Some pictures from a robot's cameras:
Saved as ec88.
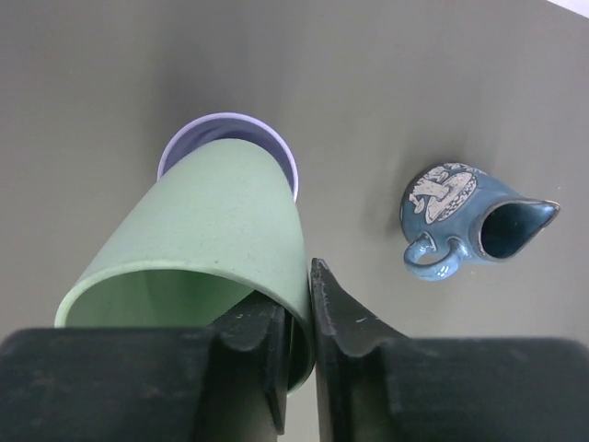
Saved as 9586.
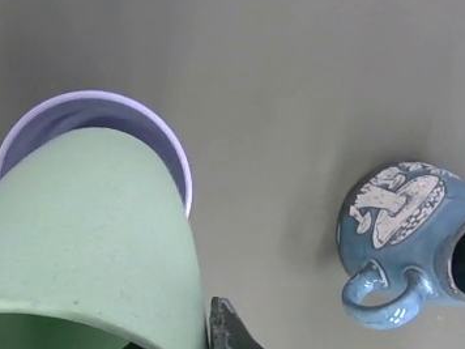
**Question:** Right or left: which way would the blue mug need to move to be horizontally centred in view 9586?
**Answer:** Left.

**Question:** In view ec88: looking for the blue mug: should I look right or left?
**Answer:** Right.

